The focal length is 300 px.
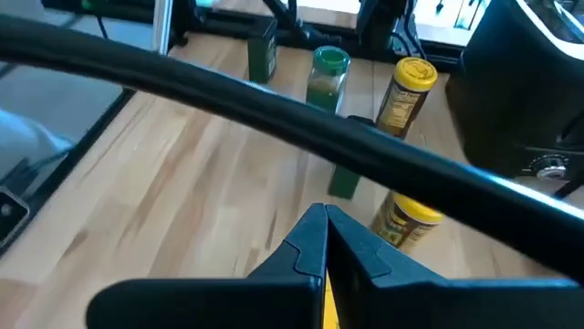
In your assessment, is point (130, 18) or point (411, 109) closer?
point (411, 109)

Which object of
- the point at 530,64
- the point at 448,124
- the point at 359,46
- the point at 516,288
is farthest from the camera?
the point at 359,46

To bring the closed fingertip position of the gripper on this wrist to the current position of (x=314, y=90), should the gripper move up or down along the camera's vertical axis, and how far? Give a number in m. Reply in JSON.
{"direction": "up", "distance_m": 0.112}

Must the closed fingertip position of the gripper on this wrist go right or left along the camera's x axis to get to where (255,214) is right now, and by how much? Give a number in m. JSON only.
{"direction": "left", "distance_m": 0.057}

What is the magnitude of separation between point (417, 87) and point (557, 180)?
0.228 metres

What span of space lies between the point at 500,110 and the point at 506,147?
1.82 inches

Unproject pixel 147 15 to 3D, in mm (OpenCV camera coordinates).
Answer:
(-293, -297, 576)

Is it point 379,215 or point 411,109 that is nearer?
point 379,215

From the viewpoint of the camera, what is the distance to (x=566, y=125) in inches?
12.45

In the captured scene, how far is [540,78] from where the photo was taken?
0.306m

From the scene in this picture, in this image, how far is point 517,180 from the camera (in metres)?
0.387

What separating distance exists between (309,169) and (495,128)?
23.6 cm

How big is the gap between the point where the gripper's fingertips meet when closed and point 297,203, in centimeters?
23.9

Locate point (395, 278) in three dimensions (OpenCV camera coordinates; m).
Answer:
(0.019, 0.022, 0.057)

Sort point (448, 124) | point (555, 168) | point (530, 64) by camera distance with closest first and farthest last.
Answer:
1. point (530, 64)
2. point (555, 168)
3. point (448, 124)

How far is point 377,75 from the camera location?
0.523 m

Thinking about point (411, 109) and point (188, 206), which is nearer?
point (188, 206)

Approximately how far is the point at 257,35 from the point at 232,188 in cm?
22.5

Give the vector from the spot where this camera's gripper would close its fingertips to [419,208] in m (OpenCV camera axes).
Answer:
(0.083, 0.014, 0.116)

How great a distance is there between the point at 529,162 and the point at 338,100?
0.805 feet

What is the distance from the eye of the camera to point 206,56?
52.4cm

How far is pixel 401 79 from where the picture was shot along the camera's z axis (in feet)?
1.127

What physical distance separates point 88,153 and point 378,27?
1.580ft

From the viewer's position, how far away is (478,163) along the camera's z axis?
15.51 inches

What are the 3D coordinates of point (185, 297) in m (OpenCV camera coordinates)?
(-0.013, 0.015, 0.035)

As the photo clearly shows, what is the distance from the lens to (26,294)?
0.873 feet

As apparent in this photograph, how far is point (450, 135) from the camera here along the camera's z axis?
0.439 metres
